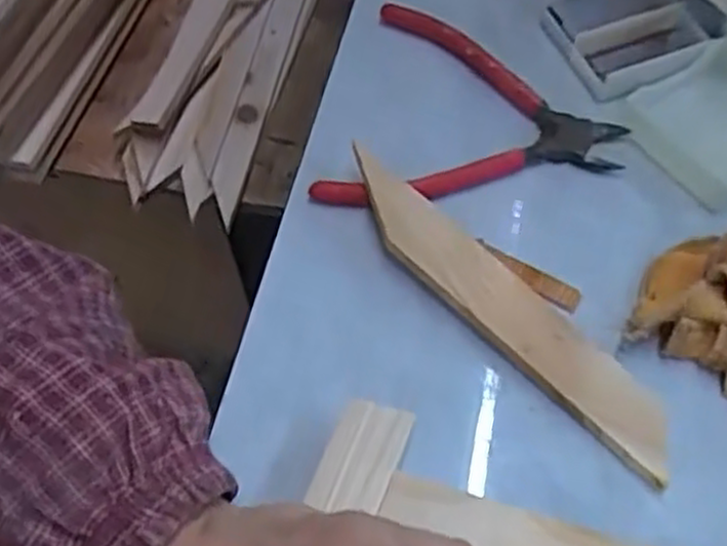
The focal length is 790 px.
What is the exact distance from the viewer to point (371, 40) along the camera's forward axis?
0.453 meters

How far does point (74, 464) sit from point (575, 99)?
0.309 metres

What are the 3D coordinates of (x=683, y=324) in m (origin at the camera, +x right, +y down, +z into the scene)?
(0.133, 0.022, 0.322)

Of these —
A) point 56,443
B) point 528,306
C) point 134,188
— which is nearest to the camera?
point 56,443

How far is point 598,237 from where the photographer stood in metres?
0.366

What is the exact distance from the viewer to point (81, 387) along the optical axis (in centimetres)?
24.4

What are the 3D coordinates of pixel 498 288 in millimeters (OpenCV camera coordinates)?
(57, 7, 332)

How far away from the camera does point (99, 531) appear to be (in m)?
0.243

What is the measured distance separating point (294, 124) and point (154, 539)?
533mm

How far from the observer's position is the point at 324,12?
0.838m

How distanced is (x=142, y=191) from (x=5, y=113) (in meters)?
0.116

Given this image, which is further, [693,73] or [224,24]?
[224,24]

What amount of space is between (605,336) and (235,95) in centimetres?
49.8

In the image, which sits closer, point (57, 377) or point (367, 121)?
point (57, 377)

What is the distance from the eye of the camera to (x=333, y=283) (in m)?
0.362

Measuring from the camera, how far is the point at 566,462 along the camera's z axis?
0.311m

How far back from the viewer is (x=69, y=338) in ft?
0.852

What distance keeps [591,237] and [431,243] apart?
0.080m

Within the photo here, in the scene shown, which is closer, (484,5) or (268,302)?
(268,302)

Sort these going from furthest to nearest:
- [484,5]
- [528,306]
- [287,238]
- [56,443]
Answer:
1. [484,5]
2. [287,238]
3. [528,306]
4. [56,443]

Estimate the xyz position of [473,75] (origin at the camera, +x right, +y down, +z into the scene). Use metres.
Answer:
(0.059, -0.104, 0.431)

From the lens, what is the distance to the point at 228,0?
2.672ft

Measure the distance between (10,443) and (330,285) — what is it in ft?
0.524
